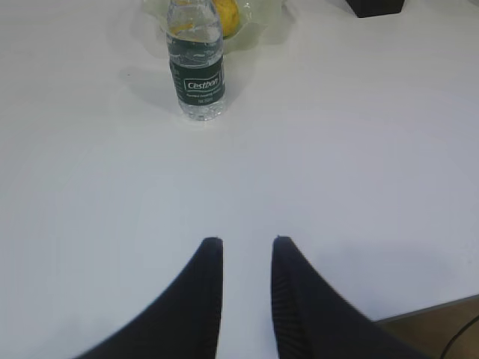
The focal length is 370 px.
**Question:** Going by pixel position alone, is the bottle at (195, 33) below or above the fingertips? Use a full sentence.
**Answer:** In the picture, the bottle at (195, 33) is above the fingertips.

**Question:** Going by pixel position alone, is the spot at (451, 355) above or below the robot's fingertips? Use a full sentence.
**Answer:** The spot at (451, 355) appears below the robot's fingertips in the photo.

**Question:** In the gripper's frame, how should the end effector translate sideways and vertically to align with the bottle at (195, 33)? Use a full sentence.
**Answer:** It's 4.8 cm to the left and 6.6 cm up in the gripper's frame.

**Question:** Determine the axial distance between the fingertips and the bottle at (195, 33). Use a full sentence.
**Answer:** Along where the gripper points, the separation between its tips and the bottle at (195, 33) is 28.9 cm.

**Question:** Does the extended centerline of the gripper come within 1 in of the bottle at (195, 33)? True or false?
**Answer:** false

